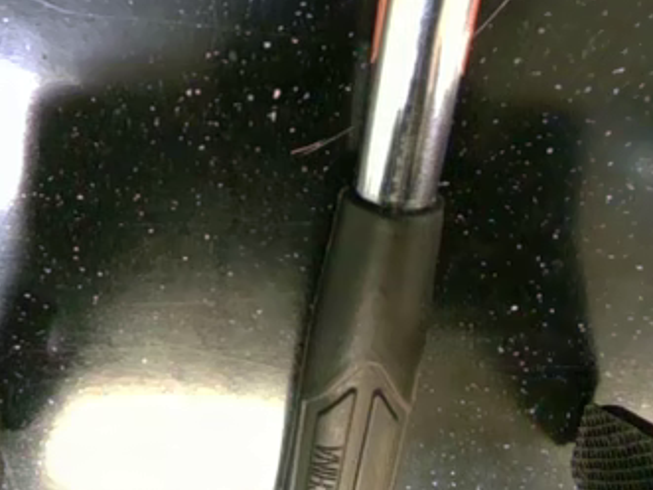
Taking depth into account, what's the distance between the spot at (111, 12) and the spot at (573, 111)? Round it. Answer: The actual distance between the spot at (111, 12) and the spot at (573, 111) is close to 6cm.
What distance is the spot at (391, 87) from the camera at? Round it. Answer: The camera is separated from the spot at (391, 87) by 7cm.
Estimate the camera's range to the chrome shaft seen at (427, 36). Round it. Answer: The chrome shaft seen at (427, 36) lies at roughly 7cm from the camera.
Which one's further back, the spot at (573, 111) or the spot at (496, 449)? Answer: Of the spot at (573, 111) and the spot at (496, 449), the one sitting further away is the spot at (496, 449).
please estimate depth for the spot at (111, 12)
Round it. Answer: The spot at (111, 12) lies at roughly 7cm from the camera.
